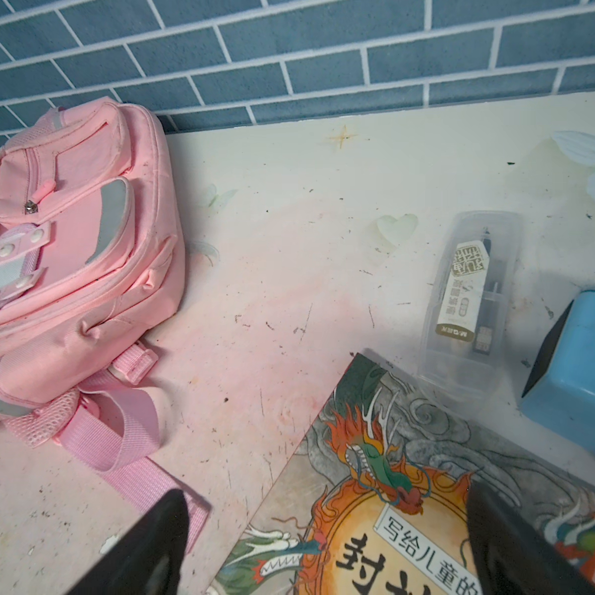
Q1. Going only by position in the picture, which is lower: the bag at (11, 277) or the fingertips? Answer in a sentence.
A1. In the picture, the fingertips appear lower than the bag at (11, 277).

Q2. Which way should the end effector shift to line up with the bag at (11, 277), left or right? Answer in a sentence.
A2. Aligning the TCP with the bag requires a shift to the left.

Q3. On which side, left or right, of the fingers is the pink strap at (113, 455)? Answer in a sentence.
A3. The pink strap at (113, 455) is positioned to the gripper's left.

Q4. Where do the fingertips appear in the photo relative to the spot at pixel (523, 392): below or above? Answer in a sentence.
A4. In the photo, the fingertips are below the spot at pixel (523, 392).

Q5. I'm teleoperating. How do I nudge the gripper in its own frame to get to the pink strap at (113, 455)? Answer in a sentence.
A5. In the end effector's own frame, reaching the pink strap at (113, 455) takes a move of 148 mm left, 108 mm down and 112 mm forward.

